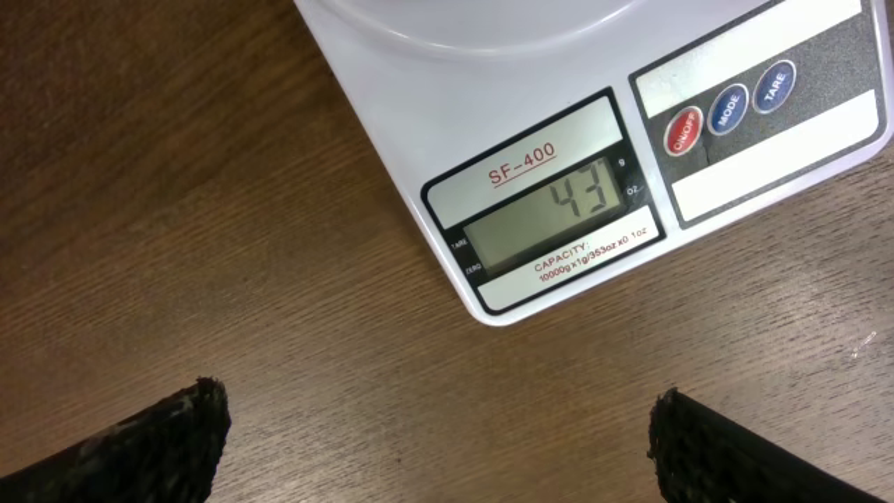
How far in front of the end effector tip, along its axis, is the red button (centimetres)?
roughly 7.6 centimeters
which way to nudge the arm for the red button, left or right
right
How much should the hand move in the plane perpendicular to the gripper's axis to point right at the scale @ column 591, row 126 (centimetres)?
right: 4.6 centimeters and up: 4.5 centimeters
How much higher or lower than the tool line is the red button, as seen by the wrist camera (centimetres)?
up: 4.5 centimeters
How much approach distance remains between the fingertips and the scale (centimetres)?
roughly 7.5 centimeters
